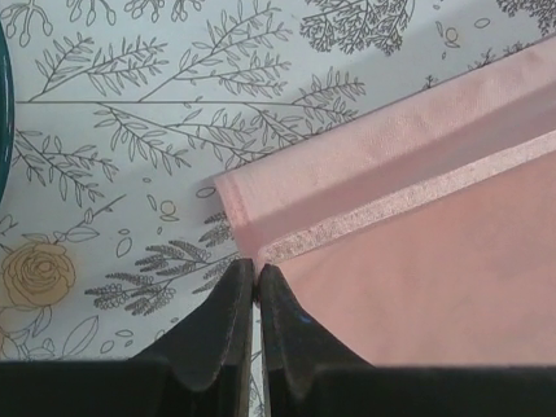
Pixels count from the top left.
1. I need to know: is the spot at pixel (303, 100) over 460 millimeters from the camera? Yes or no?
no
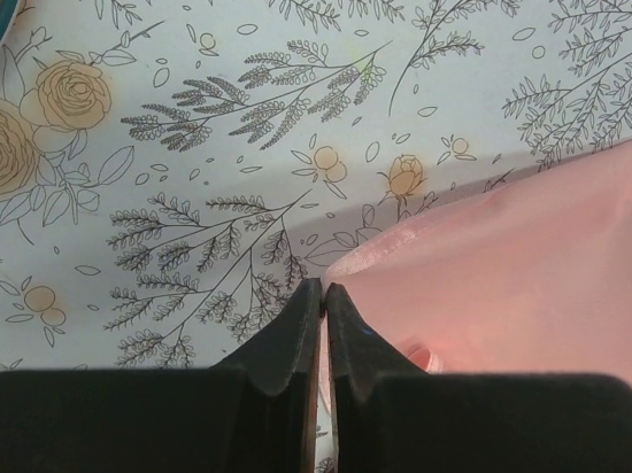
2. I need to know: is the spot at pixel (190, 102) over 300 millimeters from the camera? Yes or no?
no
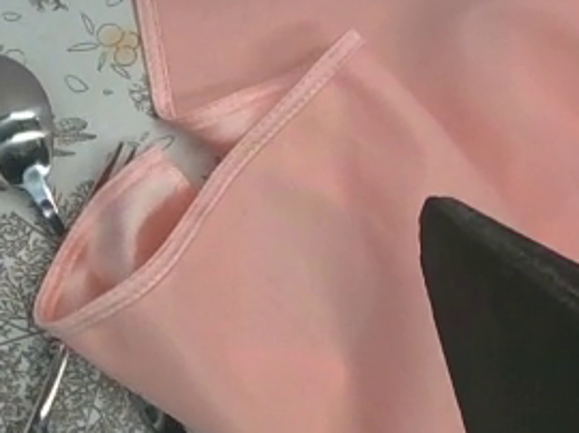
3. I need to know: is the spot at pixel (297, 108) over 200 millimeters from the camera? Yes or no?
yes
